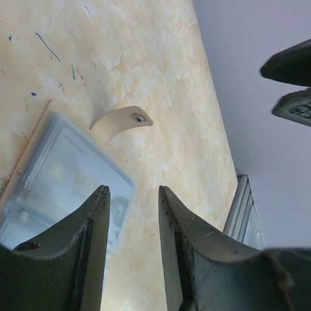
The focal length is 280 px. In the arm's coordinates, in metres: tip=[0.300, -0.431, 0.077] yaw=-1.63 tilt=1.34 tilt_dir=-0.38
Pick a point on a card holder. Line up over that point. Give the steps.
Card holder: at (62, 168)
Spot straight below the gripper: (68, 200)
Error right in the picture: about -0.009 m
Error up in the picture: about 0.018 m
Picture right, in the arm's axes = (cos(yaw), sin(yaw)) = (cos(-1.63), sin(-1.63)) = (-0.059, -0.998)
Picture up, in the arm's axes = (-sin(yaw), cos(yaw)) = (0.998, -0.059)
Move = error right * picture right + error up * picture up = -0.009 * (-0.059, -0.998) + 0.018 * (0.998, -0.059) = (0.018, 0.008) m
New position = tip + move = (0.300, -0.431) + (0.018, 0.008) = (0.318, -0.423) m
Length of the move = sqrt(0.018^2 + 0.008^2) = 0.01970 m
Lined up already (within 0.02 m)? 0.01970 < 0.02, so yes
